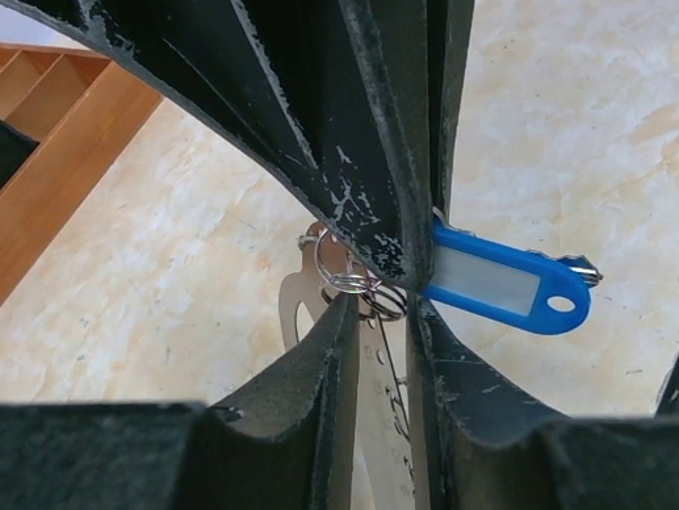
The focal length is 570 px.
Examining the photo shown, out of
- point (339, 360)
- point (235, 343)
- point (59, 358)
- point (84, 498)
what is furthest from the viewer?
point (59, 358)

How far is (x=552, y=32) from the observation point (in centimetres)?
31.3

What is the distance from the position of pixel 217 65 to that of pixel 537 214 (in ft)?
0.612

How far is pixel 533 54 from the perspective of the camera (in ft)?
1.020

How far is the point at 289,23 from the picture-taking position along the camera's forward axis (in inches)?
3.65

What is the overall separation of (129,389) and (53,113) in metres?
0.283

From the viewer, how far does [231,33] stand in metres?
0.104

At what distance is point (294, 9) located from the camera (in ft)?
0.300

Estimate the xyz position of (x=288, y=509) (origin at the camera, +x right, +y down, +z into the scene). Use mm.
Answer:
(-5, 24, 55)

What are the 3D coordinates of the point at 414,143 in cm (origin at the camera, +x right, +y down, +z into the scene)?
(1.3, -2.0, 9.9)

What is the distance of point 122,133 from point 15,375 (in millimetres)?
193

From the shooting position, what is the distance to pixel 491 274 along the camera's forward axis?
122mm

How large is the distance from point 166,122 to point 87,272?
0.436ft

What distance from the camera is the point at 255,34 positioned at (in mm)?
91

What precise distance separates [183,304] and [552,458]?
0.321m

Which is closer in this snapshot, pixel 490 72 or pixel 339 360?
pixel 339 360

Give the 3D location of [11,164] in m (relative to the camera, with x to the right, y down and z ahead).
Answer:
(-0.230, -0.064, 0.413)

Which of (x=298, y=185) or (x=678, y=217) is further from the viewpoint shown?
(x=678, y=217)

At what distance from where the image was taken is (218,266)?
0.340 m

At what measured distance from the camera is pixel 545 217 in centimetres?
25.5

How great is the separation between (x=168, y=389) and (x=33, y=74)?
0.386 m

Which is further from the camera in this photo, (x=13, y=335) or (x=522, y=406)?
(x=13, y=335)

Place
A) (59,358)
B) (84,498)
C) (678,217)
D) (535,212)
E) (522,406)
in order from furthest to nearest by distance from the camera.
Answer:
(59,358)
(535,212)
(678,217)
(522,406)
(84,498)
